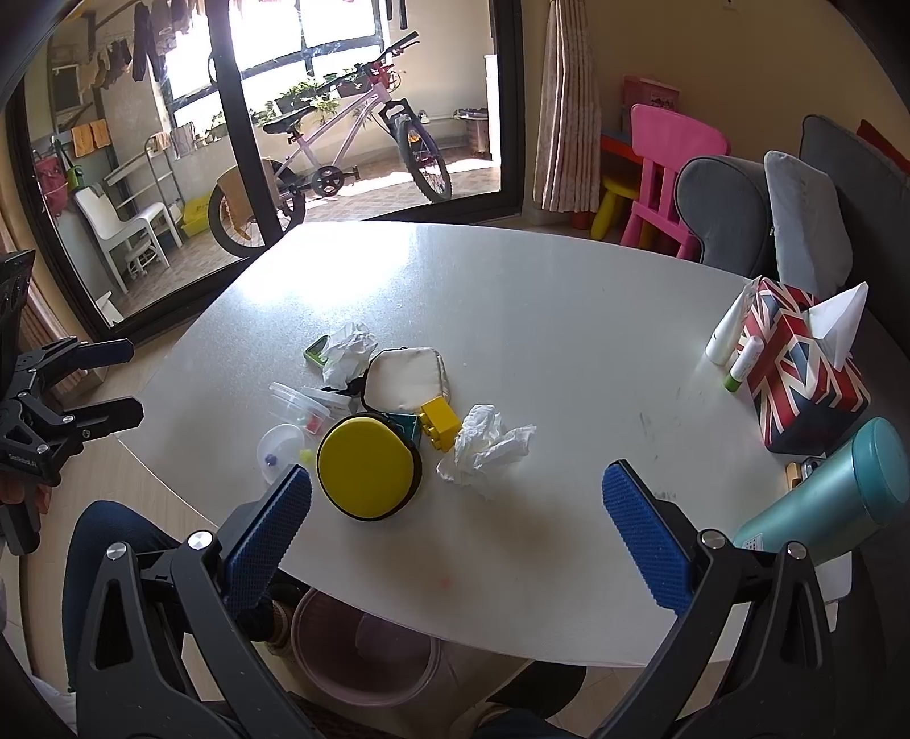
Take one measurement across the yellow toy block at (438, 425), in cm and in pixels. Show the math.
True span ≈ 2.7 cm
Endpoints: (426, 433), (456, 415)
Span in the image = √((456 − 426)² + (433 − 415)²) = 35 px
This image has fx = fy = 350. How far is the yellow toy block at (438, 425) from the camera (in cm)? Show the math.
Depth = focal length × true span ÷ span in the image = 350 × 2.7 ÷ 35 = 27.0 cm
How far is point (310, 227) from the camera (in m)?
0.623
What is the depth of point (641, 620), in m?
0.171
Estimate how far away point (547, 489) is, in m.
0.251
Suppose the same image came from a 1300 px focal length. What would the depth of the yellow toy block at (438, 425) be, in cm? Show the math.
Depth = focal length × true span ÷ span in the image = 1300 × 2.7 ÷ 35 = 100.3 cm
